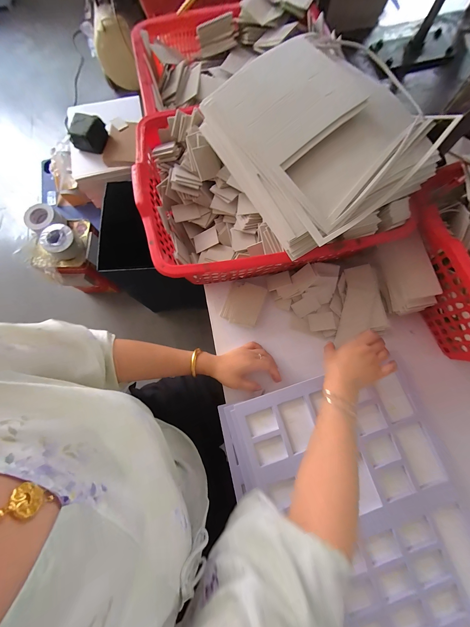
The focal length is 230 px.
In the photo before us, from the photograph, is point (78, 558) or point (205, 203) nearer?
point (78, 558)

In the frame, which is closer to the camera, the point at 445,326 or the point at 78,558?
the point at 78,558

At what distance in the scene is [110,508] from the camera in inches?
7.27

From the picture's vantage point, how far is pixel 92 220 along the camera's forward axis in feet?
4.322

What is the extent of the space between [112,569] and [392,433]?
46.4 centimetres

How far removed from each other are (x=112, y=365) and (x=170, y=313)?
892 millimetres

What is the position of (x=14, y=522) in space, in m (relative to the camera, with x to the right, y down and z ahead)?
(-0.139, 0.132, 0.144)

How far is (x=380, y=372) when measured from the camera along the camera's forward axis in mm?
388

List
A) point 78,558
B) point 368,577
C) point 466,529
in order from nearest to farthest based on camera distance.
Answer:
point 78,558 < point 368,577 < point 466,529

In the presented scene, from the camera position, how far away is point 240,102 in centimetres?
34.5

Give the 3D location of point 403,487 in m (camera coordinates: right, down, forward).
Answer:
(0.299, 0.309, 0.406)

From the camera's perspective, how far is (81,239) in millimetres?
1031

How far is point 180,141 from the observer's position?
468 mm

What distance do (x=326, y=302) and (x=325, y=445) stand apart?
11.57 inches

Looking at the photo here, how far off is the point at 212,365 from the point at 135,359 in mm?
143

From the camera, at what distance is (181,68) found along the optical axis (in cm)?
56.8

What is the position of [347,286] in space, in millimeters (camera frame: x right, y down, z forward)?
(251, -59, 509)

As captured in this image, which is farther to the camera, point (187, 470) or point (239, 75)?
point (187, 470)

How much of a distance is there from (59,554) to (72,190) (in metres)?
1.483

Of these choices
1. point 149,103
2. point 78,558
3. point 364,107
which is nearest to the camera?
point 78,558

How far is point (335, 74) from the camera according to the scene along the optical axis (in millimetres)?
329

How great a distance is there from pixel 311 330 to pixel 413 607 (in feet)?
1.554

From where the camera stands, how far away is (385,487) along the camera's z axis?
0.409 metres
